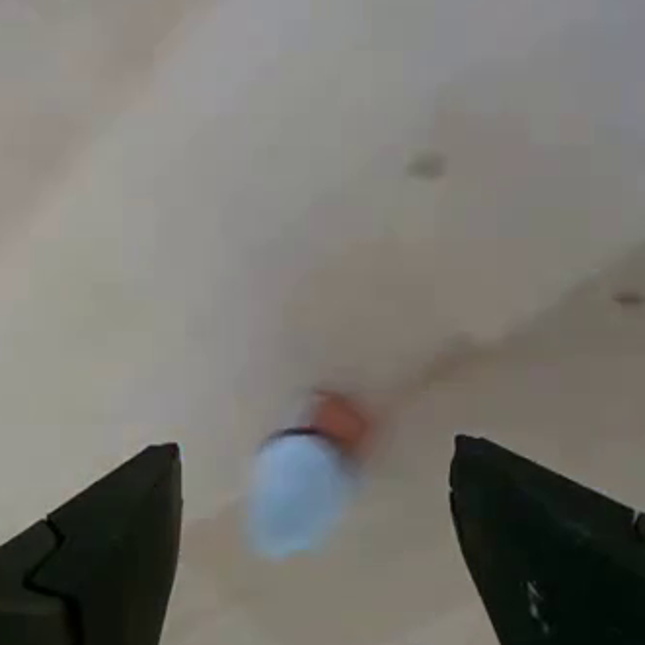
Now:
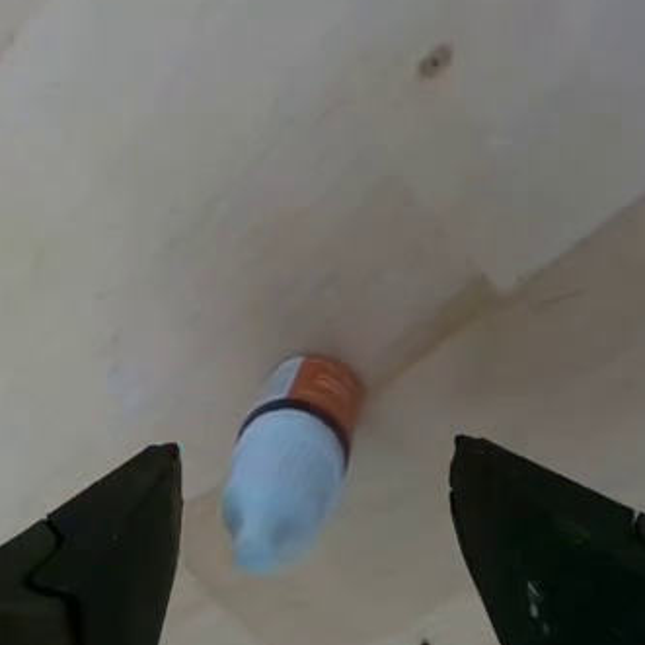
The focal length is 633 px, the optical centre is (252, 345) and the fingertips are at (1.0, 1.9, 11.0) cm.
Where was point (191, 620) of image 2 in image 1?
[205, 620]
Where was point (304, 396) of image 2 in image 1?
[316, 423]
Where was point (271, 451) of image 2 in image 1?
[285, 470]
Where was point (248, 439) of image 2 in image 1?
[264, 459]
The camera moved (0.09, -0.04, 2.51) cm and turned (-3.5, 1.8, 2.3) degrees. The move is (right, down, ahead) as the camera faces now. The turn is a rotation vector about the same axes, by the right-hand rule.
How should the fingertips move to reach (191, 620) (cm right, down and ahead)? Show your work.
In image 1: (205, 620)
Lens distortion: small
Corrected for the turn = (205, 620) rotated by (3.5, -1.8, -2.3) degrees = (196, 578)
Shift in y = 578 - 620 = -42 px
Pixels from centre = 578 - 345 = 233 px
Depth = (focal length * move down - pixels from centre * move ahead) / shift = (633 * (-0.04) - 233 * 2.51) / (-42) = (-25.32 - 584.83) / (-42) = -610.15 / (-42) = 14.5 cm
Right of the camera = (x - centre x) * depth / focal length = (191 - 252) * 14.5 / 633 = -1.4 cm
Down from the camera = (y - centre y) * depth / focal length = (620 - 345) * 14.5 / 633 = 6.3 cm
From the fingertips = (right, down, depth) - fingertips = (-1.4, 6.3, 14.5) - (1.0, 1.9, 11.0) = (-2.4, 4.4, 3.5) cm
Between the fingers? no
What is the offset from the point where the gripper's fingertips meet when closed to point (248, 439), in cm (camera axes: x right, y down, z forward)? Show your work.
In image 1: (264, 459)
Lens distortion: small
Corrected for the turn = (264, 459) rotated by (3.5, -1.8, -2.3) degrees = (248, 419)
Shift in y = 419 - 439 = -20 px
Pixels from centre = 419 - 345 = 74 px
Depth = (focal length * move down - pixels from centre * move ahead) / shift = (633 * (-0.04) - 74 * 2.51) / (-20) = (-25.32 - 185.74) / (-20) = -211.06 / (-20) = 10.6 cm
Right of the camera = (x - centre x) * depth / focal length = (248 - 252) * 10.6 / 633 = -0.1 cm
Down from the camera = (y - centre y) * depth / focal length = (439 - 345) * 10.6 / 633 = 1.6 cm
From the fingertips = (right, down, depth) - fingertips = (-0.1, 1.6, 10.6) - (1.0, 1.9, 11.0) = (-1.1, -0.3, -0.4) cm
Between the fingers? yes
